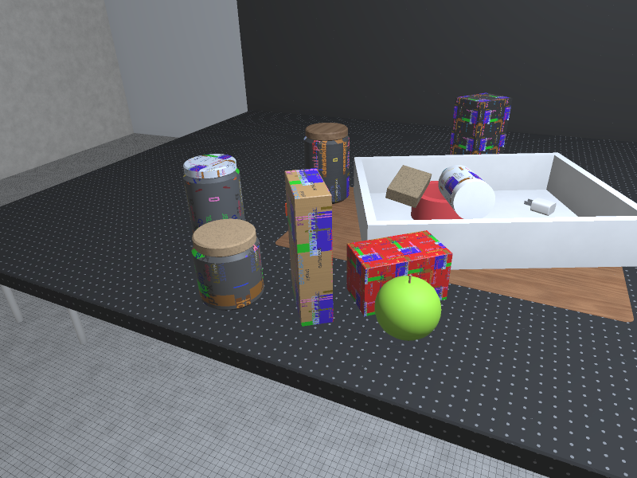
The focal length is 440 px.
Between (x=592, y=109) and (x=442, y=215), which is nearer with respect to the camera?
(x=442, y=215)

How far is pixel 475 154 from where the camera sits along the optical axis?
2.906 ft

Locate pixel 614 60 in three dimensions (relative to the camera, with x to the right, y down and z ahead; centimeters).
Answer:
(74.2, -44.8, 110.7)

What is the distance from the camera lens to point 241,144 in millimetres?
1237

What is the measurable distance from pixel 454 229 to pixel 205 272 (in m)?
0.339

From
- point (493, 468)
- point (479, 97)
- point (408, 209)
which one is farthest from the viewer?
point (493, 468)

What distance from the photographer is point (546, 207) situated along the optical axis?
2.547 ft

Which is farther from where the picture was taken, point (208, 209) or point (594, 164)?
point (594, 164)

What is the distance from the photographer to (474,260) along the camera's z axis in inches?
25.04

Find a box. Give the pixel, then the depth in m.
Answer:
(408, 186), 0.738 m

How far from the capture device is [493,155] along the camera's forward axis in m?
0.859

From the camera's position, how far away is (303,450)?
134.1cm

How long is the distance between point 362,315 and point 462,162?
0.454 meters

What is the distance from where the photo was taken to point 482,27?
119.6cm

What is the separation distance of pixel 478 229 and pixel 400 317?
0.700 ft

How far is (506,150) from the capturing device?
113.1 cm

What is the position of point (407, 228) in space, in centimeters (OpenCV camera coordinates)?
(12.3, -1.5, 61.2)

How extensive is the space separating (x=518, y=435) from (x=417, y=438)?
1071 mm

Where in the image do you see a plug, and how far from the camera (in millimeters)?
(541, 205), 782 millimeters

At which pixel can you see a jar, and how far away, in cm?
(212, 189), 66.2 cm
